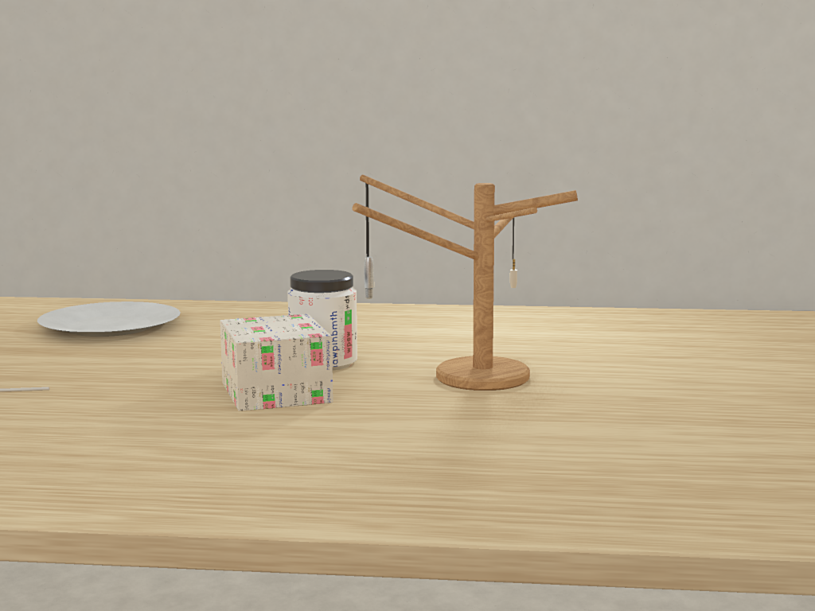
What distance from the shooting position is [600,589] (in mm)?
2391

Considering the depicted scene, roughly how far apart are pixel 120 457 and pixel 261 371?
19.5 cm

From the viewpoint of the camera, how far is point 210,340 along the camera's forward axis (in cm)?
156.1

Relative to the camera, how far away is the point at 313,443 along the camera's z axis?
3.769 ft

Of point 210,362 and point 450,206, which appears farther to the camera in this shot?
point 450,206

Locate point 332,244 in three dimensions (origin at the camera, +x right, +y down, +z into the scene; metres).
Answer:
(-0.319, -0.258, 5.016)

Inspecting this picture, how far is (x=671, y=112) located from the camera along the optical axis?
481.6 centimetres

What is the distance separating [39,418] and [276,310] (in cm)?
55.5

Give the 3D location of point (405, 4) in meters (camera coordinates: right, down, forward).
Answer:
(-0.008, -1.219, 4.791)

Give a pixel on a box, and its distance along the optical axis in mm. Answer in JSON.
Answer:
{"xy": [276, 362], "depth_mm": 1253}

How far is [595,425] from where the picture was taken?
1201mm

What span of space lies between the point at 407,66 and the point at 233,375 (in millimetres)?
3728

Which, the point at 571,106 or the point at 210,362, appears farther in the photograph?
the point at 571,106

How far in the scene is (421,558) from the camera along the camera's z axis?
3.002ft

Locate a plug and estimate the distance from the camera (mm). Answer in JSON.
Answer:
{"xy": [368, 277], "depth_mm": 1442}

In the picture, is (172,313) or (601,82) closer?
(172,313)

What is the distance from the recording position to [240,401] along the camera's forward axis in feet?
4.102

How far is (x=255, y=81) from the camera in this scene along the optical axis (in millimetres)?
4892

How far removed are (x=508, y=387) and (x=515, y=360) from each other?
2.95 inches
